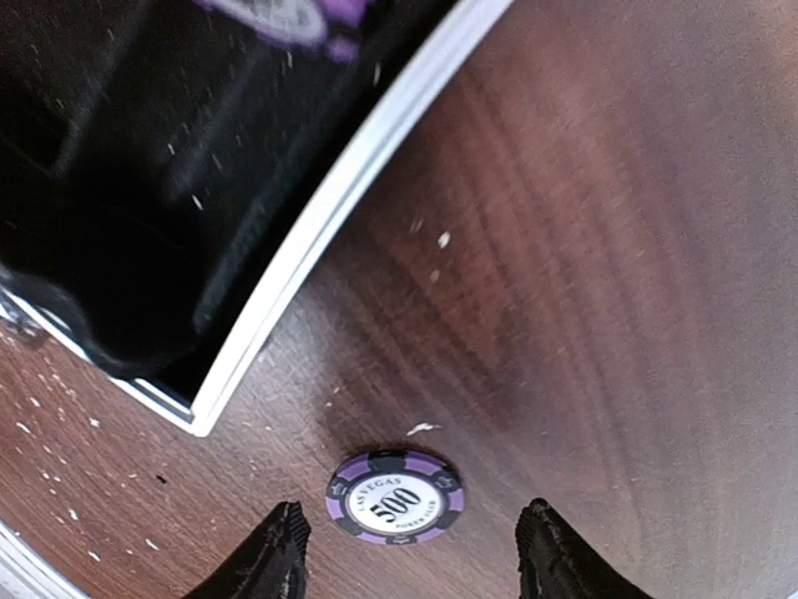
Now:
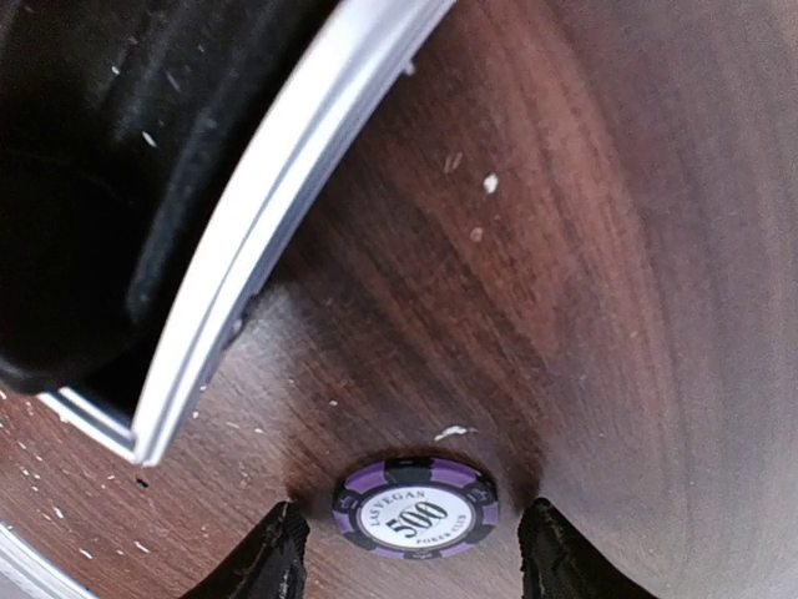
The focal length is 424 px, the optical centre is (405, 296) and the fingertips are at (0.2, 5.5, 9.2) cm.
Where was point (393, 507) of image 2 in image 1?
[376, 493]
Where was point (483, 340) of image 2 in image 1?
[442, 354]
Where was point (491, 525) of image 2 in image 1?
[457, 512]
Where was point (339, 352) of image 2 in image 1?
[334, 363]
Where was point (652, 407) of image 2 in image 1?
[584, 410]
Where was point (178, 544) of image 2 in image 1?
[187, 539]
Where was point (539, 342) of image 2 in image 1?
[485, 356]
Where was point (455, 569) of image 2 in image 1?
[430, 557]
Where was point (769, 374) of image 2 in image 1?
[692, 384]
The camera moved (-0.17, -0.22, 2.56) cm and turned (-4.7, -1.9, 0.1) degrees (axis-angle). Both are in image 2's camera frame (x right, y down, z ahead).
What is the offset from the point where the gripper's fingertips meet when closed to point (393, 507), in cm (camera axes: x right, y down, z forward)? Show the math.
Match in image 1: (376, 493)
Lens distortion: large, but it mostly cancels out here
Without the rotation = (376, 493) rotated by (4.7, 1.9, -0.1) degrees = (391, 452)
Shift in y = 452 − 507 = -55 px
Pixels from centre = 452 − 296 = 156 px
Depth = (focal length × move down − pixels from centre × move ahead) ÷ shift = (424 × (-0.22) − 156 × 2.56) ÷ (-55) = (-93.28 − 399.36) ÷ (-55) = -492.64 ÷ (-55) = 9.0 cm
Right of the camera ≈ -0.3 cm
Down from the camera ≈ 4.9 cm
Offset = (right, down, depth) − fingertips = (-0.3, 4.9, 9.0) − (0.2, 5.5, 9.2) = (-0.5, -0.6, -0.2) cm
If I closed now, would that point be between the fingertips? yes
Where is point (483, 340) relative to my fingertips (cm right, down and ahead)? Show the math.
Match in image 1: (442, 354)
Lens distortion: small
Without the rotation = (442, 354) rotated by (4.7, 1.9, -0.1) degrees = (456, 319)
Shift in x = 456 − 483 = -27 px
Pixels from centre = 456 − 405 = 51 px
Depth = (focal length × move right − pixels from centre × move ahead) ÷ shift = (424 × (-0.17) − 51 × 2.56) ÷ (-27) = (-72.08 − 130.56) ÷ (-27) = -202.64 ÷ (-27) = 7.5 cm
Right of the camera = (x − centre x) × depth ÷ focal length = (483 − 405) × 7.5 ÷ 424 = 1.4 cm
Down from the camera = (y − centre y) × depth ÷ focal length = (340 − 296) × 7.5 ÷ 424 = 0.8 cm
Offset = (right, down, depth) − fingertips = (1.4, 0.8, 7.5) − (0.2, 5.5, 9.2) = (1.2, -4.7, -1.7) cm
If I closed now, would that point be between the fingertips? no
